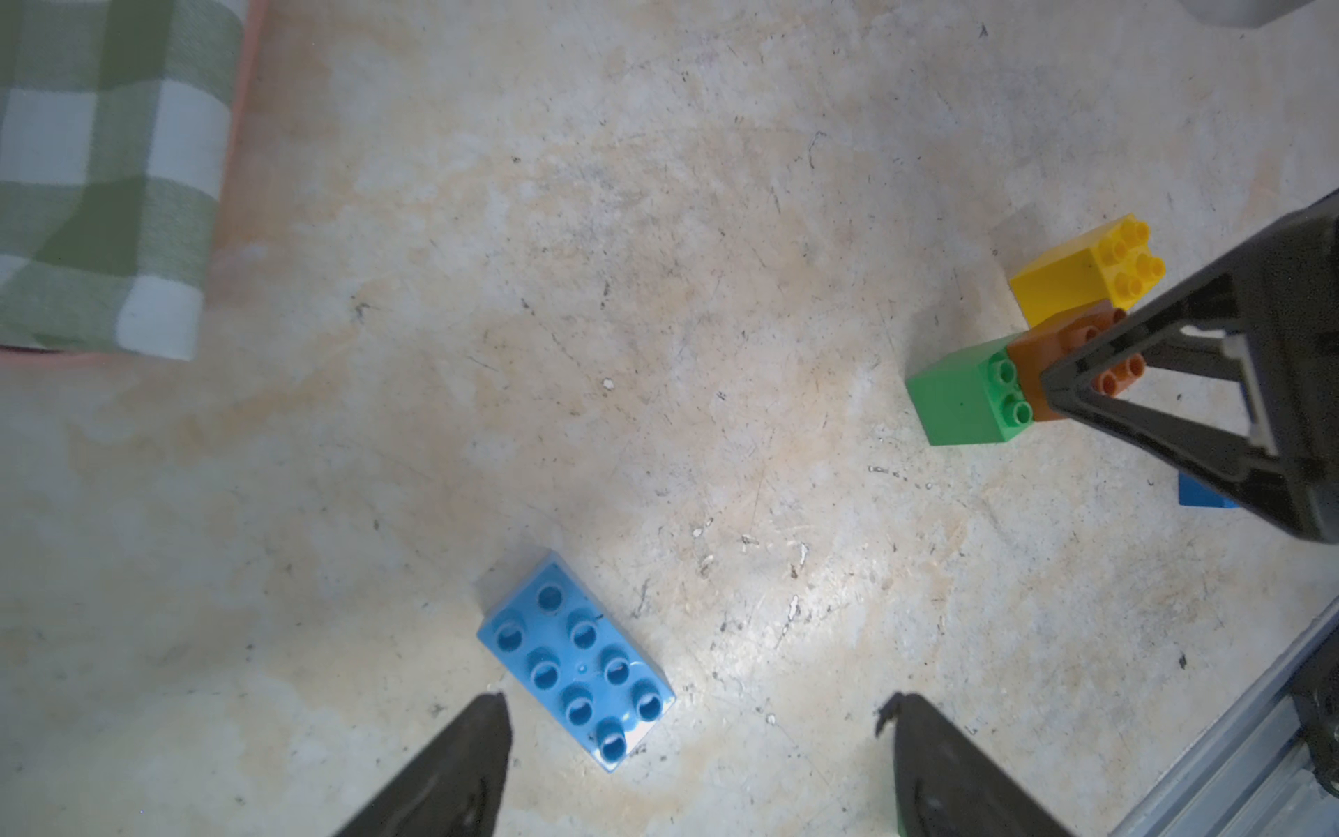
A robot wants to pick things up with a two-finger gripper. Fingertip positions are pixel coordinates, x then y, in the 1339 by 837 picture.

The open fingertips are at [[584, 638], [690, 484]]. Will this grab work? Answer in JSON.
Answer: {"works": false, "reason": "finger_hits_object"}

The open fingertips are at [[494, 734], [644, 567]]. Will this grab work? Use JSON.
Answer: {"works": true}

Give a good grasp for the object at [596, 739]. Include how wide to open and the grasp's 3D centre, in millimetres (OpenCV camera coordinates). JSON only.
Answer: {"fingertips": [[517, 718], [635, 593]], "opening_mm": 54, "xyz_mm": [-36, 70, 163]}

